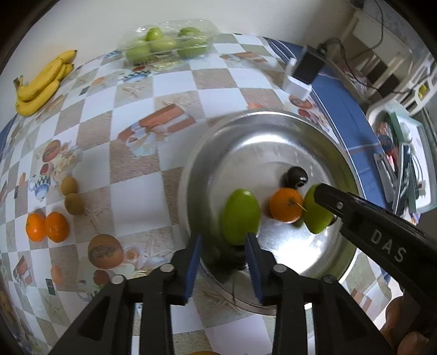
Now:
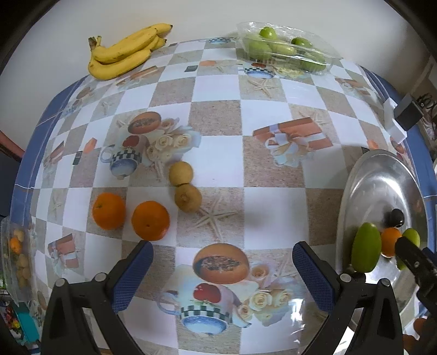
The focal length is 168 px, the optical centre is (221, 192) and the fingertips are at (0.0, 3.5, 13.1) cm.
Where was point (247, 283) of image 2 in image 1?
[125, 265]
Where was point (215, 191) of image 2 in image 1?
[92, 193]
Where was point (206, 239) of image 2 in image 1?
[92, 233]
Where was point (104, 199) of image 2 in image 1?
[30, 218]
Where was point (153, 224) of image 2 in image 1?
[54, 228]
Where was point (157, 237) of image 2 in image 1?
[62, 238]
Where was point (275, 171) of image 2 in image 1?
[133, 164]
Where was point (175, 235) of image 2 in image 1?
[74, 235]
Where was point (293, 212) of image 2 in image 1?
[151, 196]
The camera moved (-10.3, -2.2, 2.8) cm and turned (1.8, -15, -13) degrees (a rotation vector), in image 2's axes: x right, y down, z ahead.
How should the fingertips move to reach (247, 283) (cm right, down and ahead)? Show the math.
Match in image 1: (125, 265)
Lens distortion: too large to triangulate
Estimated depth ≈ 14.2 cm
Right of the camera ≈ 2.4 cm
Down from the camera ≈ 8.6 cm
Offset = (right, down, depth) - fingertips = (2.4, 8.6, 14.2) - (0.0, 3.5, 13.1) = (2.4, 5.1, 1.1) cm
Would the fingertips close on that exact spot? no
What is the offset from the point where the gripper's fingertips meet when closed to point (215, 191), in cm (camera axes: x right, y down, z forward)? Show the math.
Match in image 1: (92, 193)
Lens distortion: too large to triangulate
Estimated depth ≈ 17.0 cm
Right of the camera = (x - centre x) × depth / focal length = (215 - 221) × 17.0 / 168 = -0.6 cm
Down from the camera = (y - centre y) × depth / focal length = (191 - 192) × 17.0 / 168 = -0.1 cm
Offset = (right, down, depth) - fingertips = (-0.6, -0.1, 17.0) - (0.0, 3.5, 13.1) = (-0.6, -3.6, 3.9) cm
Would the fingertips close on that exact spot? no
